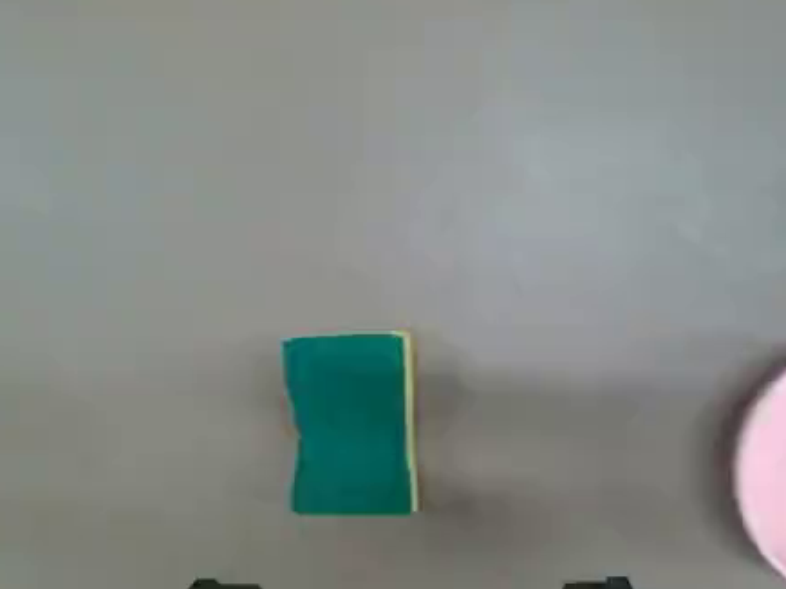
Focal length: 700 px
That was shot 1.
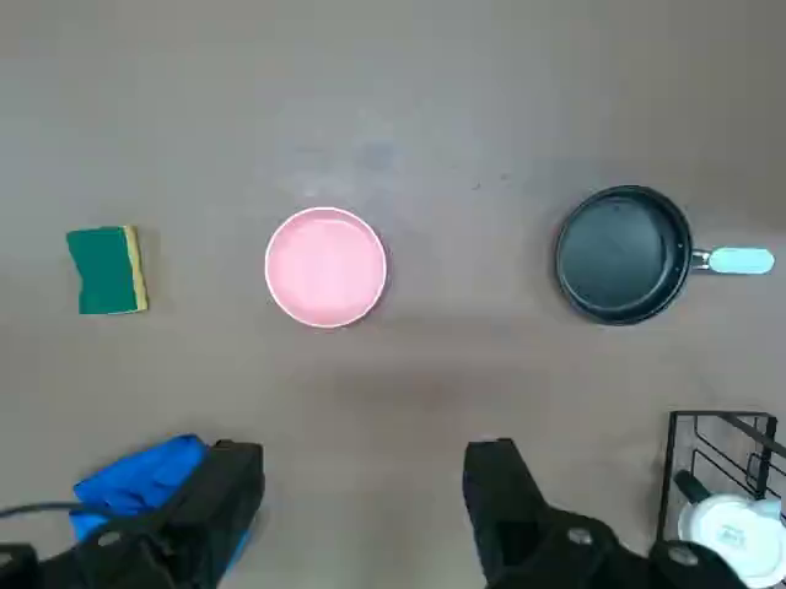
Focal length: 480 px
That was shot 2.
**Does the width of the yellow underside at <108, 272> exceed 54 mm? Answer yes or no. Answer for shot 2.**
Yes

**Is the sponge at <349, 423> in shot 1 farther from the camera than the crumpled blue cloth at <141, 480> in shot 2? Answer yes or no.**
No

